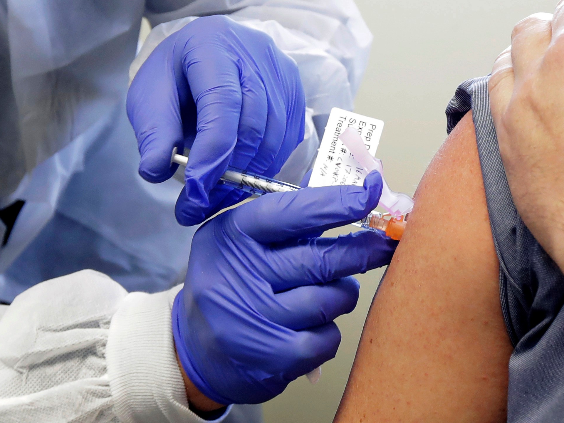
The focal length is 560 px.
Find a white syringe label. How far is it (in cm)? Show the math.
Pixel: (338, 154)
Edges: (324, 186), (362, 115)
Size in pixels = √((362 - 324)² + (186 - 115)²) = 81 px
Actual size ≈ 4.1 cm
Distance from the camera = focal length × actual size / size in pixels = 560 × 4.1 / 81 = 28.3 cm
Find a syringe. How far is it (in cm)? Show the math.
Pixel: (278, 186)
Edges: (172, 158), (403, 229)
Size in pixels = √((403 - 172)² + (229 - 158)²) = 242 px
Actual size ≈ 13.5 cm
Distance from the camera = focal length × actual size / size in pixels = 560 × 13.5 / 242 = 31.2 cm
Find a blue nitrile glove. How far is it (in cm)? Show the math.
Pixel: (273, 289)
Edges: (194, 382), (374, 172)
Size in pixels = √((374 - 194)² + (382 - 172)²) = 277 px
Actual size ≈ 14.4 cm
Distance from the camera = focal length × actual size / size in pixels = 560 × 14.4 / 277 = 29.1 cm
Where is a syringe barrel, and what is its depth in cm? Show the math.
Pixel: (255, 182)
Edges: (222, 176), (299, 189)
Size in pixels = √((299 - 222)² + (189 - 176)²) = 78 px
Actual size ≈ 4.4 cm
Distance from the camera = focal length × actual size / size in pixels = 560 × 4.4 / 78 = 31.6 cm
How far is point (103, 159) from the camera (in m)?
0.430
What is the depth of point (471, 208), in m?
0.245
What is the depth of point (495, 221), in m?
0.235
